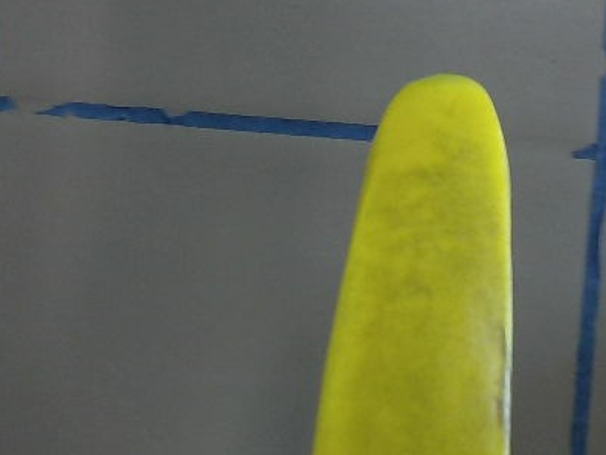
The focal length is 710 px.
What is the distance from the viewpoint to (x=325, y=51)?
0.441m

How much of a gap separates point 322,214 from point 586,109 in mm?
173

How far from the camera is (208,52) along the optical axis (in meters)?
0.449

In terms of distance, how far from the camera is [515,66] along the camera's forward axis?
428mm

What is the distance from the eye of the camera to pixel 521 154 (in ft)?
1.398

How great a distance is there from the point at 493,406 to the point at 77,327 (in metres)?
0.377

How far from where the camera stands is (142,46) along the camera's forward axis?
454mm

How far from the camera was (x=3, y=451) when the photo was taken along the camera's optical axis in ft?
1.504

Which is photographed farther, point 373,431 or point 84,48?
point 84,48

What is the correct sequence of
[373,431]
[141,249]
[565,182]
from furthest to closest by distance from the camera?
[141,249]
[565,182]
[373,431]

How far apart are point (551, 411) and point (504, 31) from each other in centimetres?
23.3

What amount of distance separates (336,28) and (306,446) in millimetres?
261

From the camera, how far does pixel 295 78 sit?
1.452 feet

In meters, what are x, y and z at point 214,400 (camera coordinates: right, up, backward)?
(-0.055, -0.109, -0.444)

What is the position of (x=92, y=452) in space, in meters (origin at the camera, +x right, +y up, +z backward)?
(-0.134, -0.143, -0.452)

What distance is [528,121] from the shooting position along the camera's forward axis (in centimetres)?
42.6

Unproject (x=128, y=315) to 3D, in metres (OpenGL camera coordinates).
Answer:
(-0.110, -0.056, -0.451)

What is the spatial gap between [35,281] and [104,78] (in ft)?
0.450

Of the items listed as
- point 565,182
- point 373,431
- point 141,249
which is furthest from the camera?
point 141,249

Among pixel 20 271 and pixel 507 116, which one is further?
pixel 20 271

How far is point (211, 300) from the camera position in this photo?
1.462ft

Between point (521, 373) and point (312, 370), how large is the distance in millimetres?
128

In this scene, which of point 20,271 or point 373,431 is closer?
point 373,431
